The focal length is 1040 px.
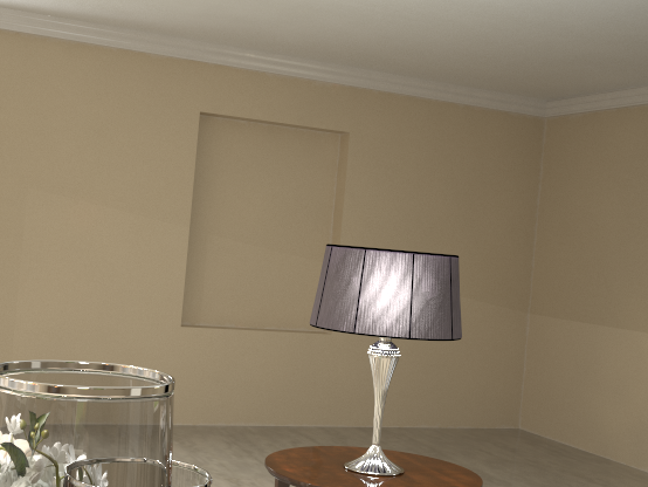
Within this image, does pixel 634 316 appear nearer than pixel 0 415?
No

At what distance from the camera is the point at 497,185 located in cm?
731

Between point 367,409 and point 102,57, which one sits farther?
point 367,409

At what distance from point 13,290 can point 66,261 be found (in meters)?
0.34

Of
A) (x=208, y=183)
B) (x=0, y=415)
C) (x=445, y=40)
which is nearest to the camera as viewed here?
(x=0, y=415)

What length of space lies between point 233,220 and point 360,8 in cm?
201

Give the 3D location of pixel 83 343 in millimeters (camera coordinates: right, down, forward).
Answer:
(-1430, 594, 6168)

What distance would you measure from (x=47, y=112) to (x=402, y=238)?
2.47m

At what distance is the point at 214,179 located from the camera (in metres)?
6.61

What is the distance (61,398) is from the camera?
1210 mm

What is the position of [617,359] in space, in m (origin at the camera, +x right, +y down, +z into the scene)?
(1.85, 0.74, 6.56)

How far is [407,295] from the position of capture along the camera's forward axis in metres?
3.00

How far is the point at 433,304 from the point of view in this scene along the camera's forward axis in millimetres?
3033

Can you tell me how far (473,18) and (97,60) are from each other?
2.33m

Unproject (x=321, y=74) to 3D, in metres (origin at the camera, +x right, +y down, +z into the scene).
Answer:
(-0.02, -1.10, 6.70)

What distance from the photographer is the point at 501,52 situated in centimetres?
586

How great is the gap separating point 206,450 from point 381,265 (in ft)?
10.0

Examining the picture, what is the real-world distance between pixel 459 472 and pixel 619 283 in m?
3.64

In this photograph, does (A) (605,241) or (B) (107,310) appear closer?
(B) (107,310)

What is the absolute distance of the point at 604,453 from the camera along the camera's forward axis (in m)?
6.60

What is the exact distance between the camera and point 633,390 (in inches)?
252

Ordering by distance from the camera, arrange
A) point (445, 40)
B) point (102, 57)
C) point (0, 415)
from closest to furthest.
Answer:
point (0, 415), point (445, 40), point (102, 57)

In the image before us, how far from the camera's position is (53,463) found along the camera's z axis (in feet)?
3.95
